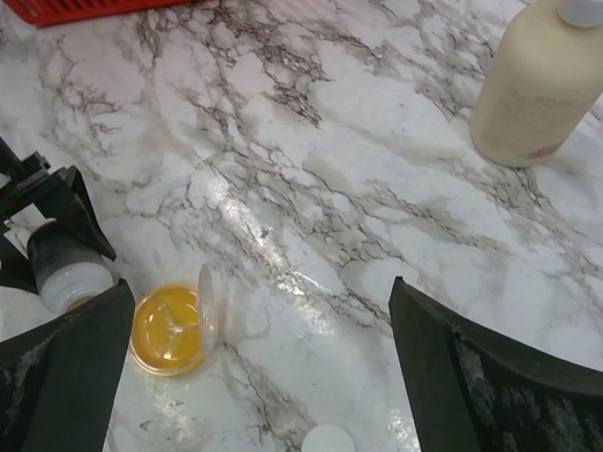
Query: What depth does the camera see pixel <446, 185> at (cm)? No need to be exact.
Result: I'd say 40 centimeters.
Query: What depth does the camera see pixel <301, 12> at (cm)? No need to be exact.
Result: It's about 50 centimeters away.
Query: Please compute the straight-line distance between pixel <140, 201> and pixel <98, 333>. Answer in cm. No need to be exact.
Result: roughly 33 centimeters
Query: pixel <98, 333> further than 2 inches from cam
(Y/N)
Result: Y
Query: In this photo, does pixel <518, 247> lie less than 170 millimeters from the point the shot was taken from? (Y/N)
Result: N
